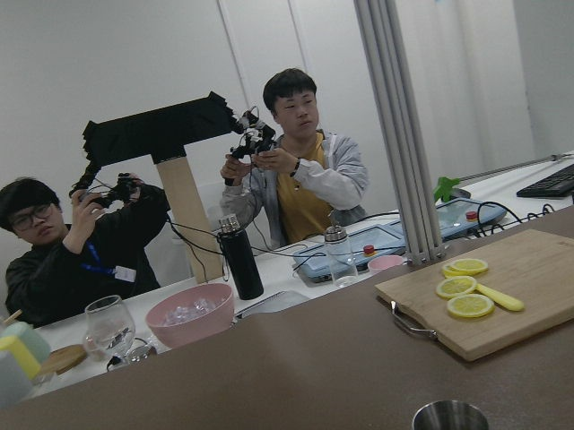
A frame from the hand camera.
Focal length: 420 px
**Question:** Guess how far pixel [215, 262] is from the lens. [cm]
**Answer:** Approximately 130.9 cm.

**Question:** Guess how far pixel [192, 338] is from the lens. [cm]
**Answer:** Approximately 83.7 cm.

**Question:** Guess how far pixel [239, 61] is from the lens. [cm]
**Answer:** Approximately 248.2 cm.

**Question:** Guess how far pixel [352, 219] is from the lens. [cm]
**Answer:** Approximately 158.5 cm.

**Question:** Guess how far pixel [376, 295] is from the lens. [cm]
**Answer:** Approximately 71.3 cm.

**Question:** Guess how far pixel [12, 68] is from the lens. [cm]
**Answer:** Approximately 217.0 cm.

